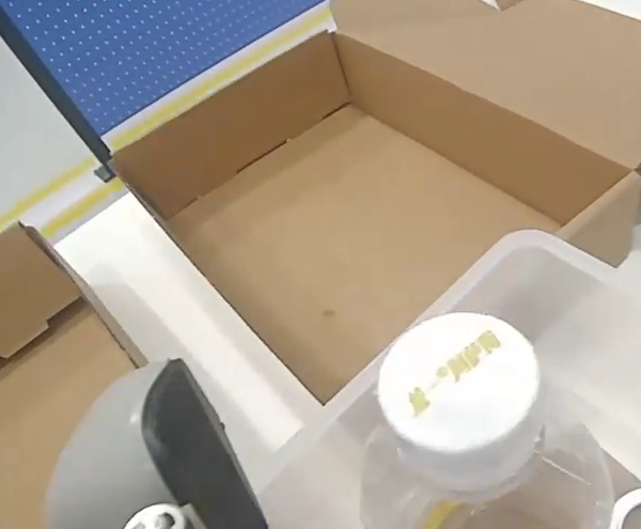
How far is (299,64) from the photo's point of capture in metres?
0.491

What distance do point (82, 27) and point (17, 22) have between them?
0.205 meters

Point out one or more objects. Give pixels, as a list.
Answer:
- white cap (466,465)

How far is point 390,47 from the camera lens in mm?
447

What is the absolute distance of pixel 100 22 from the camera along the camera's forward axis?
225.8 centimetres

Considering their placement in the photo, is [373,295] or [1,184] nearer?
[373,295]

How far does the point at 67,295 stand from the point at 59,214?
6.769ft

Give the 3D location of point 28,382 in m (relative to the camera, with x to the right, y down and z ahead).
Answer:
(-0.207, 0.085, 0.410)

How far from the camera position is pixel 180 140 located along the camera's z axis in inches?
18.39

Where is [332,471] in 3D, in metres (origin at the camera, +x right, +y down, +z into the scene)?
(0.003, 0.086, 0.209)

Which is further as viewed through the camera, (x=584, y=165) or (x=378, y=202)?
(x=378, y=202)

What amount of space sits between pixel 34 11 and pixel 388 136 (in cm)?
207.2

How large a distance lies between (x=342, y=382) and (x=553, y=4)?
479mm

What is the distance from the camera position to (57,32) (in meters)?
2.202

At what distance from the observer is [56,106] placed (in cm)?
227.8

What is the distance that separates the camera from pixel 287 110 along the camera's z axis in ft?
1.649

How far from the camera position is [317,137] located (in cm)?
50.8

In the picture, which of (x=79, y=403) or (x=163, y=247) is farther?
(x=163, y=247)
